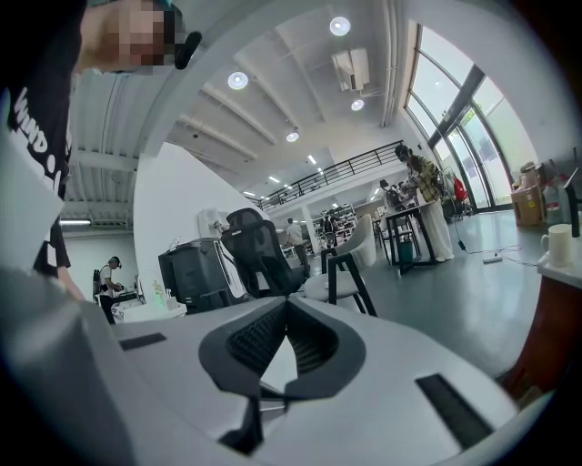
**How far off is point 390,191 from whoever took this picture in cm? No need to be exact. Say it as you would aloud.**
two hundred seventy-six centimetres

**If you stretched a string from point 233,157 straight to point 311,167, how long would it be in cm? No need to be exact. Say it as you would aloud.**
four hundred eight centimetres

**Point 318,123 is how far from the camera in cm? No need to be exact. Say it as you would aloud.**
five hundred twenty-six centimetres

